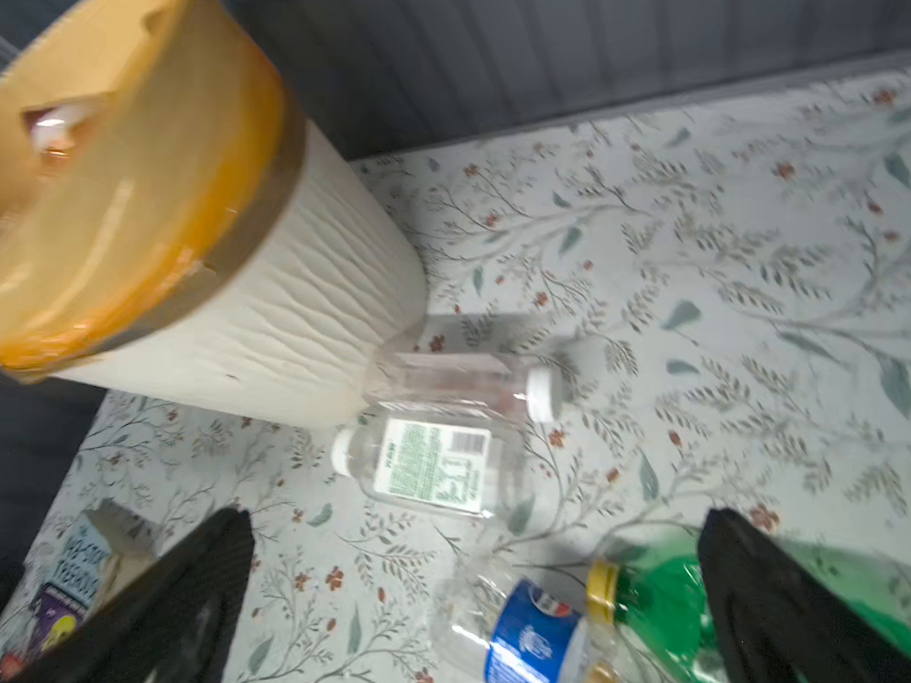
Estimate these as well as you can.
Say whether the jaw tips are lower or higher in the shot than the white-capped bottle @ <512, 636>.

higher

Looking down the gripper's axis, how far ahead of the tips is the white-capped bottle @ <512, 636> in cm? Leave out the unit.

8.4

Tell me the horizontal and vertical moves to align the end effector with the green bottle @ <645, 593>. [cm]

right by 9.6, down by 19.4

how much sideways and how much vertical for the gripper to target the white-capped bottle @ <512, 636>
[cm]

right by 1.6, down by 19.9

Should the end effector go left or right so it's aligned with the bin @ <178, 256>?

left

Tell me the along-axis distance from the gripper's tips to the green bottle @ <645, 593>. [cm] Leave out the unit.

10.4

